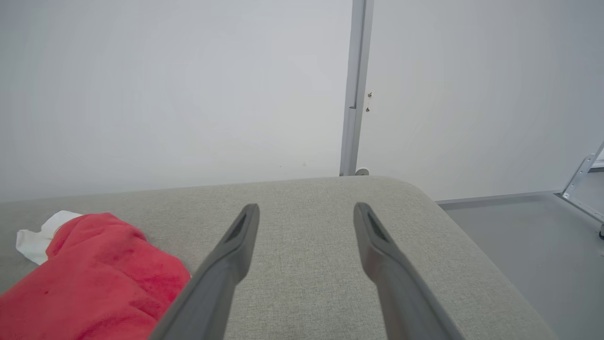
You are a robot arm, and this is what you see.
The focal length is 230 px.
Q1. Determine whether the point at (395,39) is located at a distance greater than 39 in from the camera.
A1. no

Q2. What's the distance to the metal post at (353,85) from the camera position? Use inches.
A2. I'd estimate 22.5 in.

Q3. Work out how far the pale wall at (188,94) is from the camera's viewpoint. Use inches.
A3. It's roughly 19.9 in from the lens.

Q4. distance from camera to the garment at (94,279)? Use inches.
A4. I'd say 8.0 in.

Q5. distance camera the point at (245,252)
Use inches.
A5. 3.4 in or so.

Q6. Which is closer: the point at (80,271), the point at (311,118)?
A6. the point at (80,271)

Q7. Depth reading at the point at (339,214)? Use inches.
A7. Close to 14.6 in.

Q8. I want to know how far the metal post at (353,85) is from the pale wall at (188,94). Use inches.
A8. Close to 15.0 in.

